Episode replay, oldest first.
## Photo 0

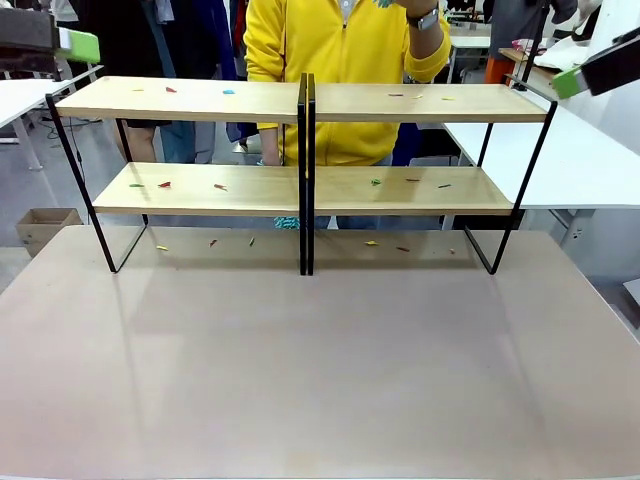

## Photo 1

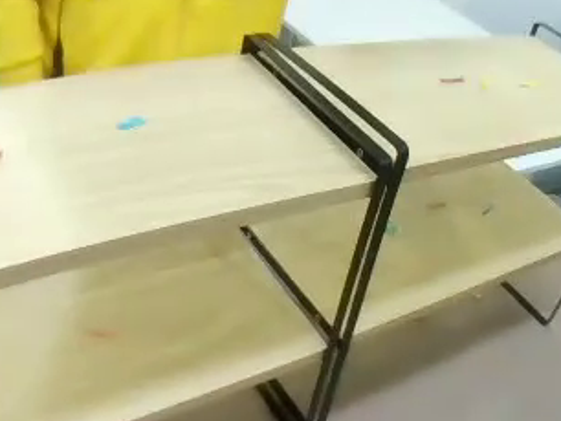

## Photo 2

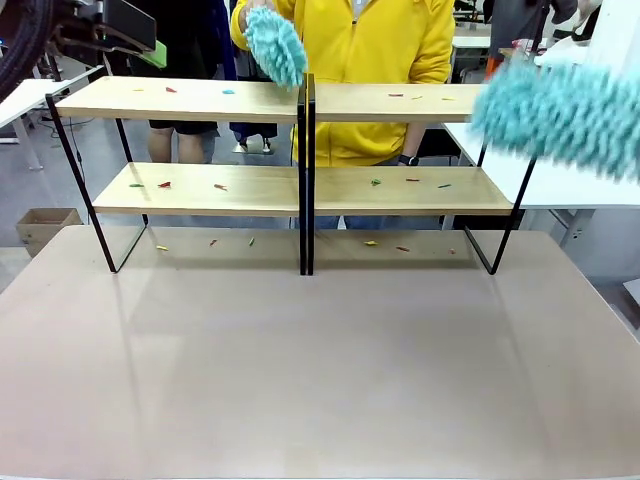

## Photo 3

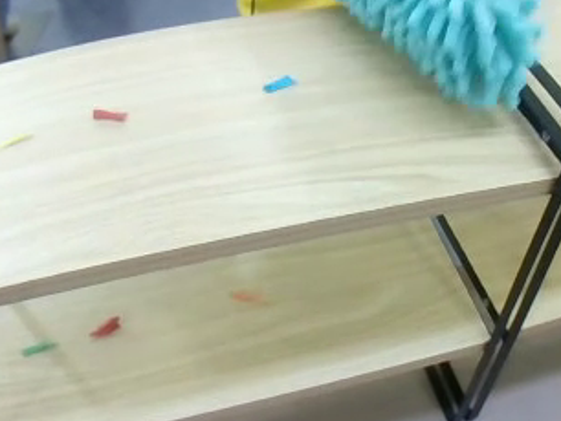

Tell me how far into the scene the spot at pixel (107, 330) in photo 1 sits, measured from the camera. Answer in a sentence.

The distance between the lens and the spot at pixel (107, 330) in photo 1 is 0.543 m.

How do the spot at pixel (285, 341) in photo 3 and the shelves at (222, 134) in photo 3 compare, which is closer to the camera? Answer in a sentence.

For the spot at pixel (285, 341) in photo 3 versus the shelves at (222, 134) in photo 3, closer to the camera is the shelves at (222, 134) in photo 3.

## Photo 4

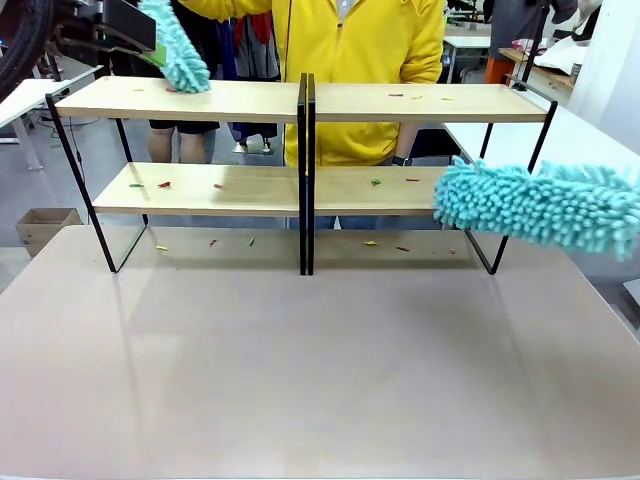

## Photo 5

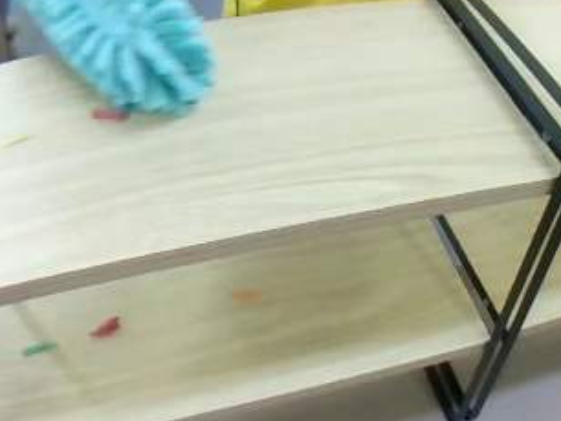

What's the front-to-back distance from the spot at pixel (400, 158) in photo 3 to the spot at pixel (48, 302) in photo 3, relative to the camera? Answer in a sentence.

The offset in depth of the spot at pixel (48, 302) in photo 3 relative to the spot at pixel (400, 158) in photo 3 is 0.157 m.

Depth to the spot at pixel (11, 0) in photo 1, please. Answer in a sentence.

The camera is separated from the spot at pixel (11, 0) in photo 1 by 0.755 m.

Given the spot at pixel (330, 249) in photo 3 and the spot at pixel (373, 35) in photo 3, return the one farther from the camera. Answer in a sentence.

Of the spot at pixel (330, 249) in photo 3 and the spot at pixel (373, 35) in photo 3, the more remote from the camera is the spot at pixel (330, 249) in photo 3.

